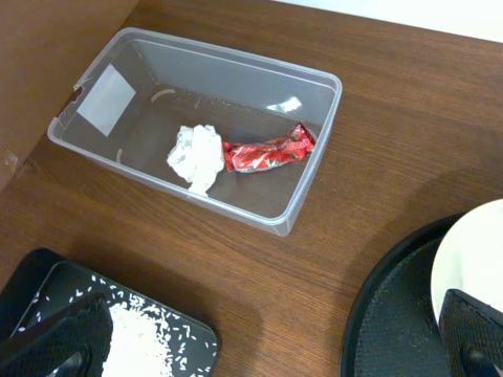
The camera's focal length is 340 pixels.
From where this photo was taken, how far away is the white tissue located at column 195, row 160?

44.4cm.

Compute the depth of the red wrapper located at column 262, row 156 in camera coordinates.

43.0cm.

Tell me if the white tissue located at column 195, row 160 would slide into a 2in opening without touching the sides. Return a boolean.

False

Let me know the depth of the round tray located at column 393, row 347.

35.2cm.

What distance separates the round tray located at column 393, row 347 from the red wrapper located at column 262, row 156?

26.1cm.

